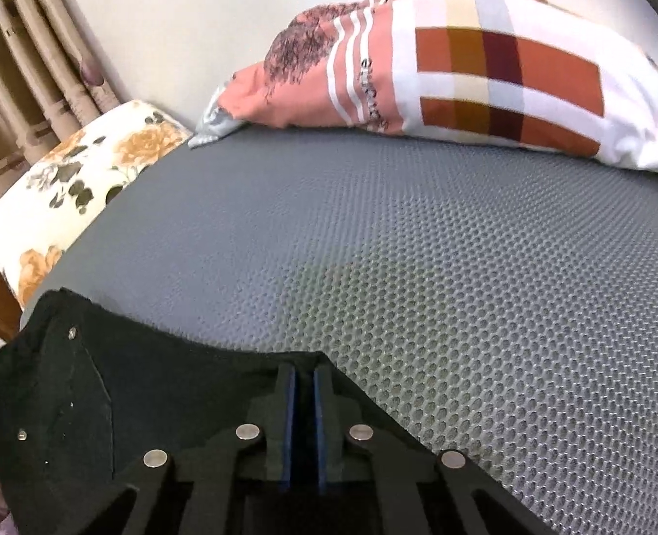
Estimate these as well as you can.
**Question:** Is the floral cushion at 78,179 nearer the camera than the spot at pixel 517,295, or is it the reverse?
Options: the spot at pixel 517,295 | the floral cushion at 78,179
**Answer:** the spot at pixel 517,295

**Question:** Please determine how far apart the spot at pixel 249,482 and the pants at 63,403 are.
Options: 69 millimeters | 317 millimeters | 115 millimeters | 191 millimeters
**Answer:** 191 millimeters

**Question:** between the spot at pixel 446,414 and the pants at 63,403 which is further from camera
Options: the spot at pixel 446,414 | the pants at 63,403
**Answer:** the pants at 63,403

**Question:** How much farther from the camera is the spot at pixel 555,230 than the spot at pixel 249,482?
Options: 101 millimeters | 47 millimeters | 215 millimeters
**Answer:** 101 millimeters

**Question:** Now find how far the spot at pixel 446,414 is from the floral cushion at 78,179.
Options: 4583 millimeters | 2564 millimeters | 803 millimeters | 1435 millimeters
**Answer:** 803 millimeters

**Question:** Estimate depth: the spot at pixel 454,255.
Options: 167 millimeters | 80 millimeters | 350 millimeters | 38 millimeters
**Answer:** 167 millimeters

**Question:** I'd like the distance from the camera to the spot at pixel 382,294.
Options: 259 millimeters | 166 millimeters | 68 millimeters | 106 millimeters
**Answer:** 166 millimeters

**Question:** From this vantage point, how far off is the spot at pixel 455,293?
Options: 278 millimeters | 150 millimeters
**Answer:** 150 millimeters

